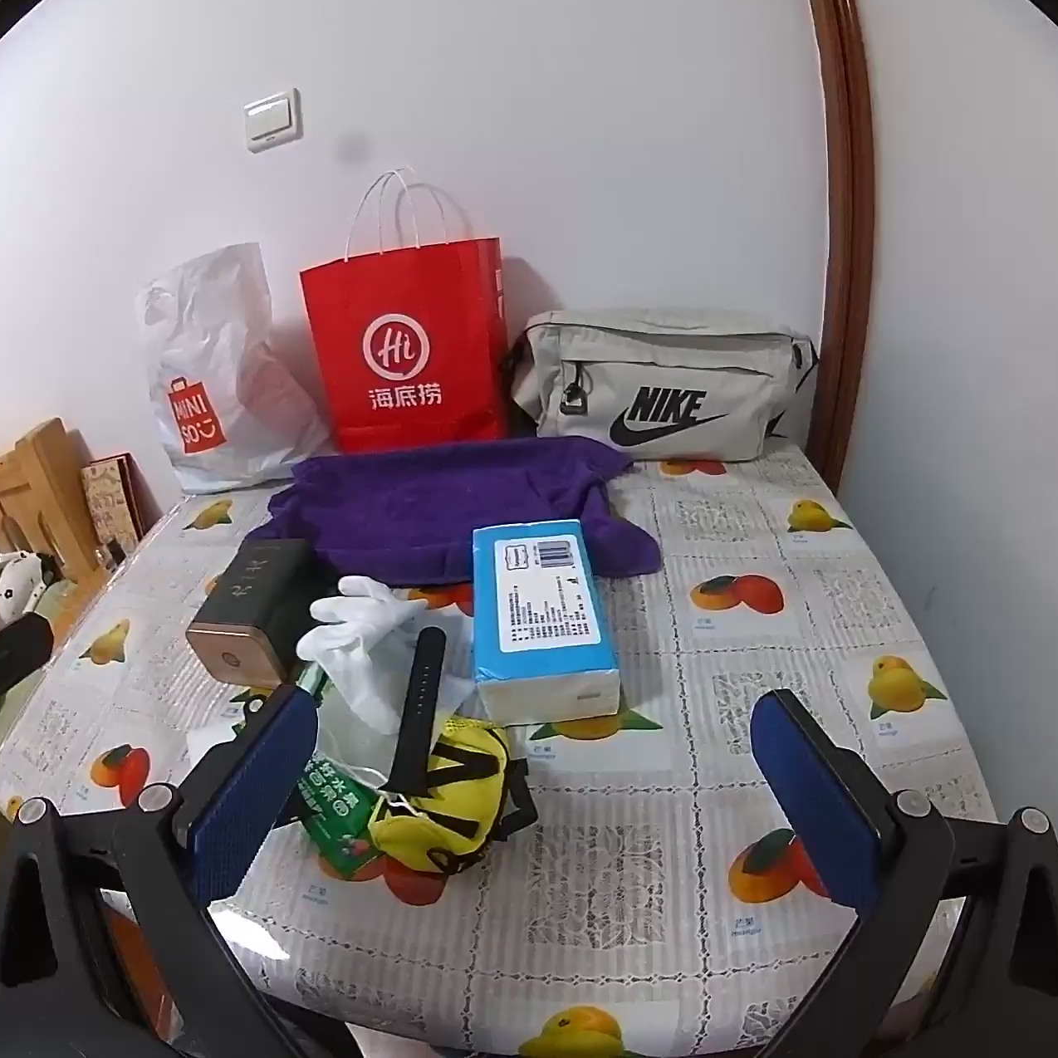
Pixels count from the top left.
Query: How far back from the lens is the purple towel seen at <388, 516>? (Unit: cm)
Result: approximately 54.7 cm
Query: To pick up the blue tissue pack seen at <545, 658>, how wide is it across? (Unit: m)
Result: approximately 0.086 m
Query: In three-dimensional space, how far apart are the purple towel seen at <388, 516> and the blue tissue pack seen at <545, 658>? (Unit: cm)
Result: approximately 30.8 cm
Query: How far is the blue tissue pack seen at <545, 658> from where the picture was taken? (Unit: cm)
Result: approximately 31.0 cm
